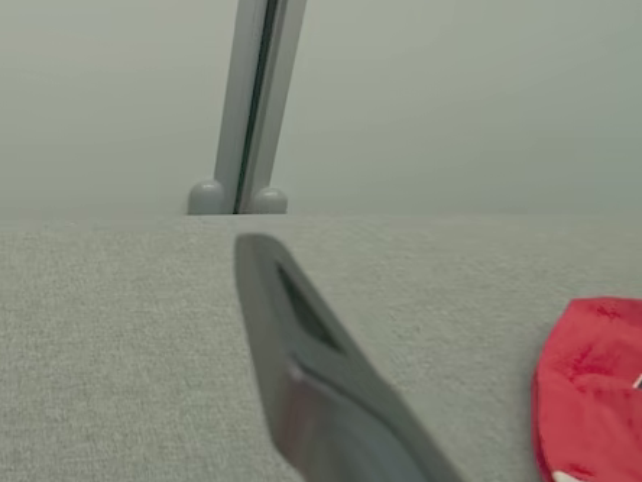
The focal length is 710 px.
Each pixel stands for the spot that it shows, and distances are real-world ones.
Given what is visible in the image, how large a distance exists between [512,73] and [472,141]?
83mm

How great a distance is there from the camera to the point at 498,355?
370 mm

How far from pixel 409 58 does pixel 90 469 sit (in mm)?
625

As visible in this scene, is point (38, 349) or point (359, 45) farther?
point (359, 45)

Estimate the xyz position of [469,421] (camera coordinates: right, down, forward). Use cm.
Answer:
(5.7, 7.3, 32.0)

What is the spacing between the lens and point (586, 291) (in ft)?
1.471

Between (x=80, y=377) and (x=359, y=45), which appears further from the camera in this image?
(x=359, y=45)

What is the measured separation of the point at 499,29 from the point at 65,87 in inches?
17.80

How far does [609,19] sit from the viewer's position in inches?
33.06

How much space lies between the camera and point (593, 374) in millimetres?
353

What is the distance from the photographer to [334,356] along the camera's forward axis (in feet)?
0.281

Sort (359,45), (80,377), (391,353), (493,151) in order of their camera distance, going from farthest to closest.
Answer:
(493,151) → (359,45) → (391,353) → (80,377)

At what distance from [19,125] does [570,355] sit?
1.807 feet

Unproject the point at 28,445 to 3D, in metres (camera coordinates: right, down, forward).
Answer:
(-0.107, 0.078, 0.252)

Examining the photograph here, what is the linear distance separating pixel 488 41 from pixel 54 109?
45.7 centimetres

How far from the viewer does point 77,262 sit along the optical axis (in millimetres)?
378

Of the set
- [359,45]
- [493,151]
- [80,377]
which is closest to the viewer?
[80,377]

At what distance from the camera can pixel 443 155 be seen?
866 millimetres

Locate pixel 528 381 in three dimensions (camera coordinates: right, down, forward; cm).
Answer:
(8.8, 6.2, 35.6)

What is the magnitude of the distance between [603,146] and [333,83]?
0.345 meters

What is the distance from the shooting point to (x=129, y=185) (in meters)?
0.764

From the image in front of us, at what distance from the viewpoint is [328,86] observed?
2.536 ft
